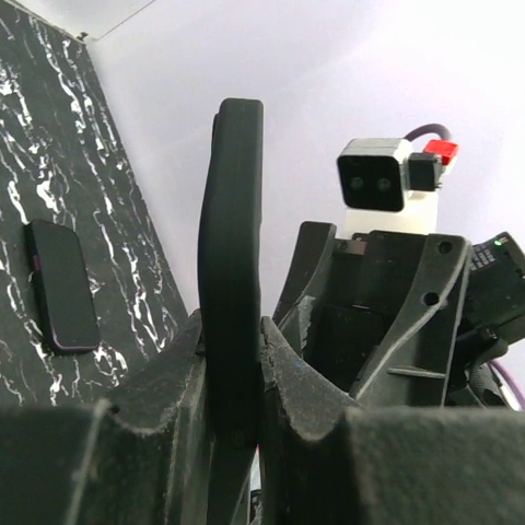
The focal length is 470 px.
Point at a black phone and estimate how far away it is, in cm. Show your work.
Position in the image: (65, 287)
Opposite edges: (46, 221), (75, 352)
Apparent size = sqrt((75 - 46)^2 + (352 - 221)^2) = 134 px
True size: about 15.3 cm
Depth = focal length * true size / apparent size = 470 * 15.3 / 134 = 53.7 cm
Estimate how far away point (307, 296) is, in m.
0.270
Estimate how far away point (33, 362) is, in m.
0.459
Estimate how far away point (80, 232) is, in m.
0.603
